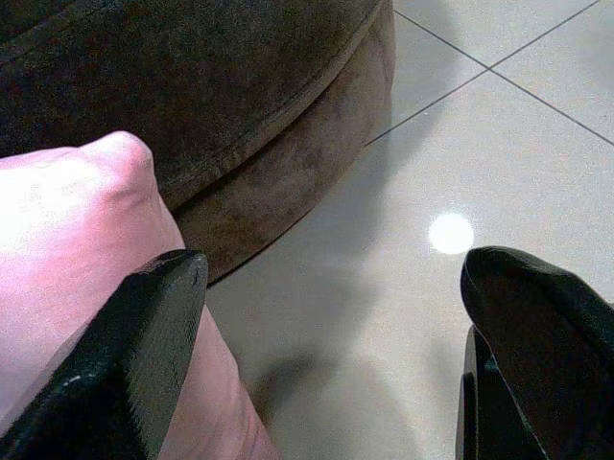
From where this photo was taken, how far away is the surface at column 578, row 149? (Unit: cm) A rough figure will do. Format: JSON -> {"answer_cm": 44}
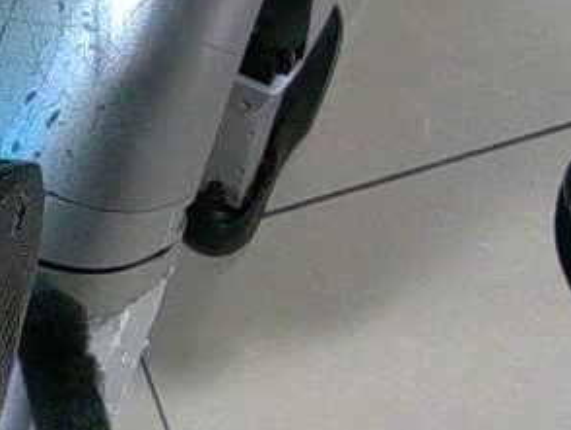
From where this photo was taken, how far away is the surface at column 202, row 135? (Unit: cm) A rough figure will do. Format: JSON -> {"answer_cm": 16}
